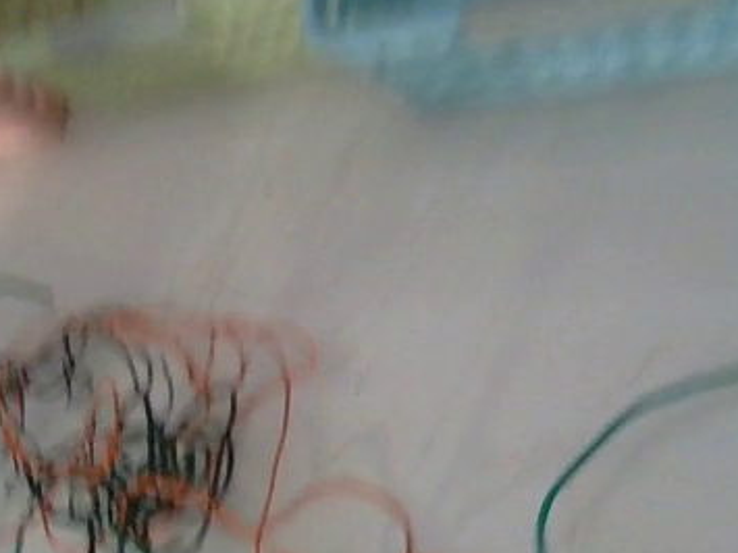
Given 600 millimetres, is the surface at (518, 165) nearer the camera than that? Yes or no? yes
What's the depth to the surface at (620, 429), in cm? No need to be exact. 30
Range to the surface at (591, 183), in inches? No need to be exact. 13
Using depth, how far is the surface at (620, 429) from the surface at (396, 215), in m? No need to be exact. 0.13
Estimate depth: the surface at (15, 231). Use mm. 486
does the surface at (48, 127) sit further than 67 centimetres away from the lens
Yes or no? no
